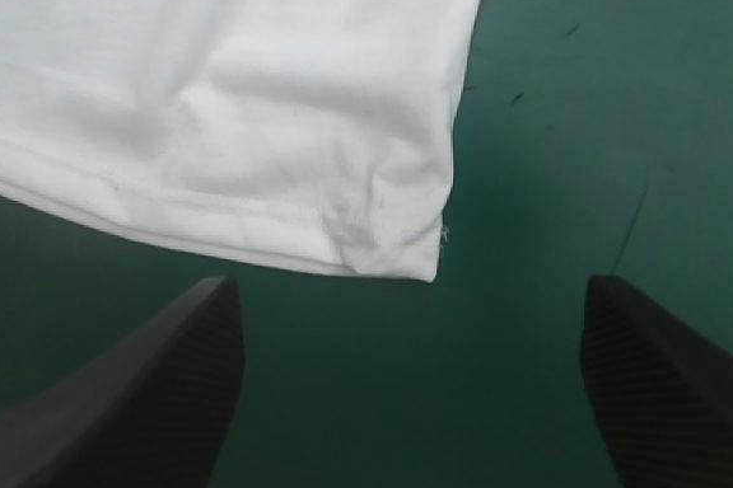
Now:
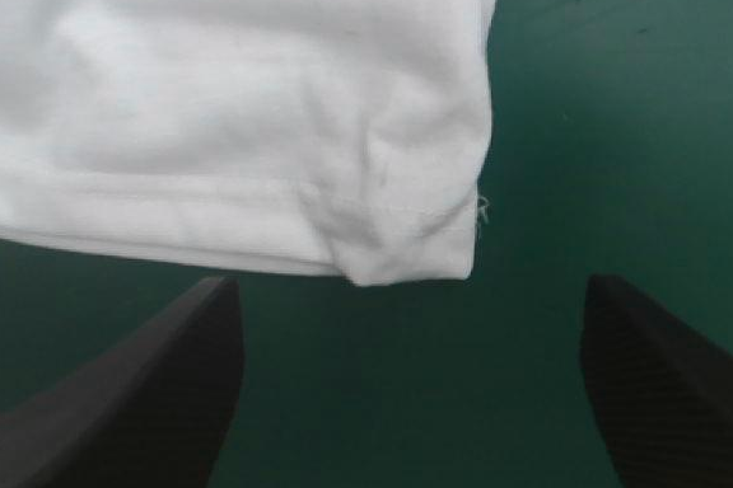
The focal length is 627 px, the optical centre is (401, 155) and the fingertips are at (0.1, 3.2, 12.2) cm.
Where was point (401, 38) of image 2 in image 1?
[399, 116]
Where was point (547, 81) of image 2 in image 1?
[490, 152]
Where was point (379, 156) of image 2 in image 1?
[379, 189]
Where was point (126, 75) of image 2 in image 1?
[220, 129]
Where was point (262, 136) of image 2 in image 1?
[303, 175]
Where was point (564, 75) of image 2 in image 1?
[501, 149]
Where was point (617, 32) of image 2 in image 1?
[535, 126]
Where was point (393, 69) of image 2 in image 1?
[392, 135]
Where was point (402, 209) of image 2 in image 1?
[392, 224]
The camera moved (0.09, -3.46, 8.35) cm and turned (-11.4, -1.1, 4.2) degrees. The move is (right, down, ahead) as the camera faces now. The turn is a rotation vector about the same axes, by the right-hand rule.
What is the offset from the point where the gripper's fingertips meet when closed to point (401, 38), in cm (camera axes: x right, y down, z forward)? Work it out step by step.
Match in image 1: (399, 116)
Lens distortion: small
Corrected for the turn = (399, 116) rotated by (11.4, 1.1, -4.2) degrees = (404, -13)
Disparity in y = -13 - 38 = -51 px
Pixels from centre = -13 - 155 = -168 px
Depth = (focal length * move down - pixels from centre * move ahead) / disparity = (627 * (-3.46) - (-168) * 8.35) / (-51) = (-2169.42 - (-1402.8)) / (-51) = -766.62 / (-51) = 15.0 cm
Right of the camera = (x - centre x) * depth / focal length = (401 - 401) * 15.0 / 627 = 0.0 cm
Down from the camera = (y - centre y) * depth / focal length = (38 - 155) * 15.0 / 627 = -2.8 cm
From the fingertips = (right, down, depth) - fingertips = (0.0, -2.8, 15.0) - (0.1, 3.2, 12.2) = (-0.1, -6.0, 2.8) cm
Between the fingers? no
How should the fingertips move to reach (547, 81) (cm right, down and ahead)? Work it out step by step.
Match in image 1: (490, 152)
Lens distortion: small
Corrected for the turn = (490, 152) rotated by (11.4, 1.1, -4.2) degrees = (499, 18)
Disparity in y = 18 - 81 = -63 px
Pixels from centre = 18 - 155 = -137 px
Depth = (focal length * move down - pixels from centre * move ahead) / disparity = (627 * (-3.46) - (-137) * 8.35) / (-63) = (-2169.42 - (-1143.95)) / (-63) = -1025.47 / (-63) = 16.3 cm
Right of the camera = (x - centre x) * depth / focal length = (547 - 401) * 16.3 / 627 = 3.8 cm
Down from the camera = (y - centre y) * depth / focal length = (81 - 155) * 16.3 / 627 = -1.9 cm
From the fingertips = (right, down, depth) - fingertips = (3.8, -1.9, 16.3) - (0.1, 3.2, 12.2) = (3.7, -5.1, 4.1) cm
Between the fingers? no
